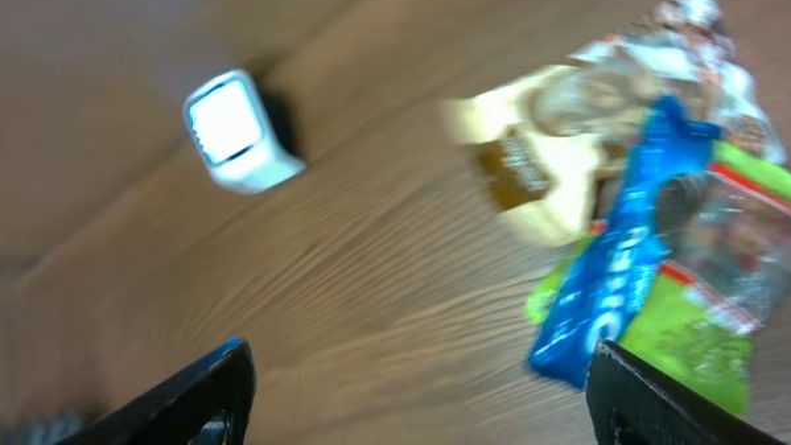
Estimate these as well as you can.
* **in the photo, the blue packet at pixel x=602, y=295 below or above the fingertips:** Above
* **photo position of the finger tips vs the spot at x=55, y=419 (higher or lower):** Higher
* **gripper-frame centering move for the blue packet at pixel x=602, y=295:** Right: 4.6 inches, down: 3.7 inches
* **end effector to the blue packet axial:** 6.0 inches
